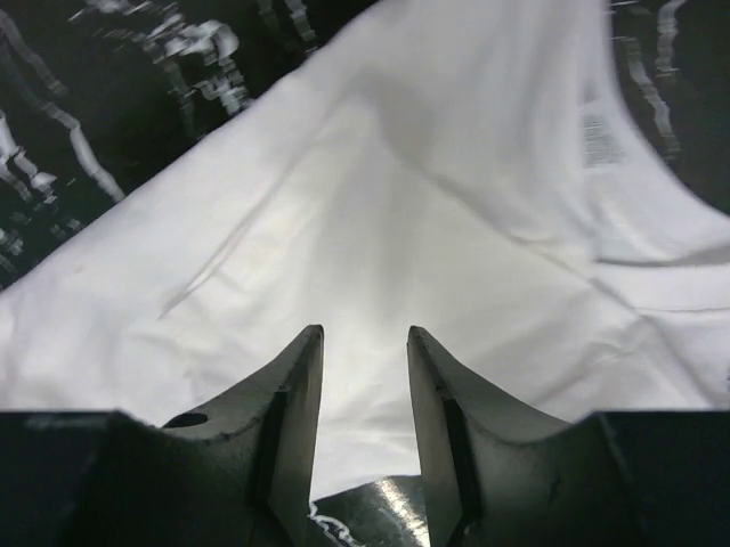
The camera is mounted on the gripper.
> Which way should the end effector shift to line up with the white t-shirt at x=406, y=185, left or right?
Right
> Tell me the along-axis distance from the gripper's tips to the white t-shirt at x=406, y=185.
0.083 metres
